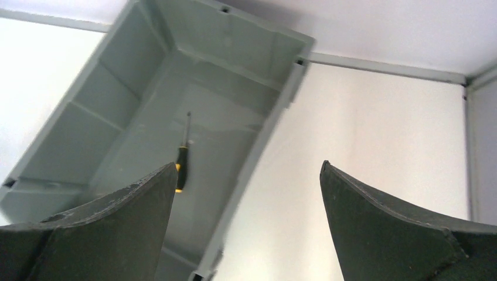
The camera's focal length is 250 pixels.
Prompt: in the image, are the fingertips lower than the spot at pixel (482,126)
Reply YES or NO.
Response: YES

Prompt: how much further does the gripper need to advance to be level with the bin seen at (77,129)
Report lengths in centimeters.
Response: 17.3

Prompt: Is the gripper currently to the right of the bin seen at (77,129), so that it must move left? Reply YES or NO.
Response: YES

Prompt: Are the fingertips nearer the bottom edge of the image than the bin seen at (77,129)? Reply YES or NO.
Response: YES

